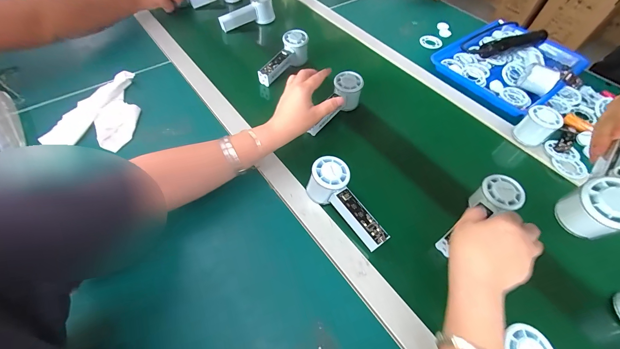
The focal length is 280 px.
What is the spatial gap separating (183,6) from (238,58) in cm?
19.8

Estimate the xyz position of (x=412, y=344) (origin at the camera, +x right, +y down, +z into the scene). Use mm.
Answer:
(120, 198, 326)

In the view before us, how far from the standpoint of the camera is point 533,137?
0.533 metres

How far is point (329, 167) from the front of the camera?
0.415 metres

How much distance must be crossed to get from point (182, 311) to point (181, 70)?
1.711 ft

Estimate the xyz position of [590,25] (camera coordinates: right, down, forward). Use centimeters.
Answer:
(199.4, -105.6, 197.6)

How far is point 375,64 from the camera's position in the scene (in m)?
0.905

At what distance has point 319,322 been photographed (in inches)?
13.66

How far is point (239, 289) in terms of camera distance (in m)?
0.367

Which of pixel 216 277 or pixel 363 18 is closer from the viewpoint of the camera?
pixel 216 277

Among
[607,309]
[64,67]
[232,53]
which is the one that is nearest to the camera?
[607,309]

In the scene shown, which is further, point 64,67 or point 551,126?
point 64,67

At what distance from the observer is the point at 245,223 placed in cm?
41.1

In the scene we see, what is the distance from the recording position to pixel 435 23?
0.797 meters

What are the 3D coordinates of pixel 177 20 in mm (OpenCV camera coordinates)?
(-375, -436, 788)

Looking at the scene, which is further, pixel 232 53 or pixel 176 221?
pixel 232 53

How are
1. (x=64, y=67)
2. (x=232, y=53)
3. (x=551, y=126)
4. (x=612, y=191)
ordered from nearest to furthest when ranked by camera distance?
(x=612, y=191) < (x=551, y=126) < (x=64, y=67) < (x=232, y=53)

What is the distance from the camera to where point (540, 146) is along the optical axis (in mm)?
541

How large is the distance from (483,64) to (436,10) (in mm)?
240

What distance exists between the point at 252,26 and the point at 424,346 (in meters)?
0.795

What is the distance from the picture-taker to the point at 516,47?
0.704 meters

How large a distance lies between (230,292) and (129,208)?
162 mm

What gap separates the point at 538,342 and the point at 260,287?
31.9cm
